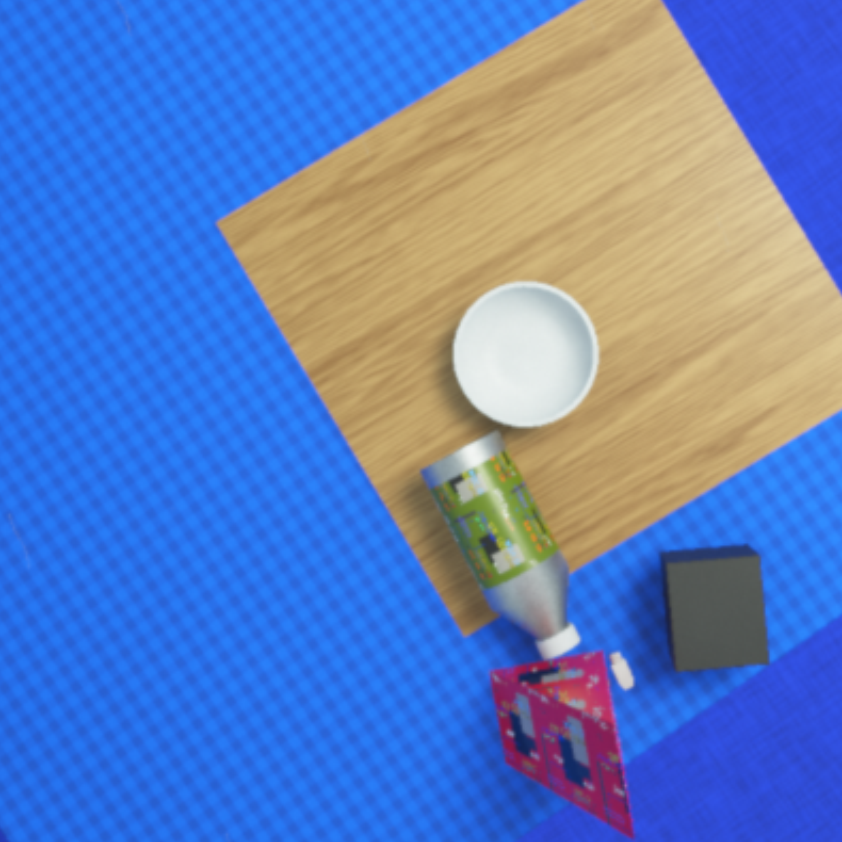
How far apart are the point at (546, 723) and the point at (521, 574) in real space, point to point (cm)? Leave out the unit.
10
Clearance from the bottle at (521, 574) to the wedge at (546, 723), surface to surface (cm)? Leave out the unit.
1
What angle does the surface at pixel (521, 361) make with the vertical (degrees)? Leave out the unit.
90
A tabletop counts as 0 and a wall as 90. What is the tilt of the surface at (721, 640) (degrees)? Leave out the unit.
0
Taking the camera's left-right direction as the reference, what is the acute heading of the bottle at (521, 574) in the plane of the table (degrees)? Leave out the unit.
62
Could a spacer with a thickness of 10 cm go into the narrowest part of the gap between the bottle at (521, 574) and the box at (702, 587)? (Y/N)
N
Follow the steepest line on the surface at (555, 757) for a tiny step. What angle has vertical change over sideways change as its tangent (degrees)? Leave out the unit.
66
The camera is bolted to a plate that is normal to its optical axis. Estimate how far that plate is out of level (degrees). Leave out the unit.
7
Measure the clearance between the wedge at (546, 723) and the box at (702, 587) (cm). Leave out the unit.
5
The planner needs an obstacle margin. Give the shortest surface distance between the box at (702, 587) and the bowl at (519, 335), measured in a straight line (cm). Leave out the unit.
13
